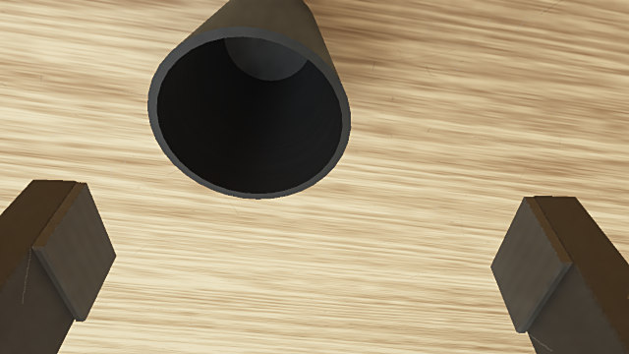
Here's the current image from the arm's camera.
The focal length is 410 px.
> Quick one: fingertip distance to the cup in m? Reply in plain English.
Close to 0.120 meters.
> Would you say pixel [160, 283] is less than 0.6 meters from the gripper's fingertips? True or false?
true
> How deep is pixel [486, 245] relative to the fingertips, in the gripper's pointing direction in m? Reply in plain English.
Roughly 0.139 meters ahead of the tips.
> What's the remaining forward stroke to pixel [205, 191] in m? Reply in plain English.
Around 0.136 meters forward.
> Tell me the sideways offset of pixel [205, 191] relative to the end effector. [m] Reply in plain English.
0.069 meters left, roughly.
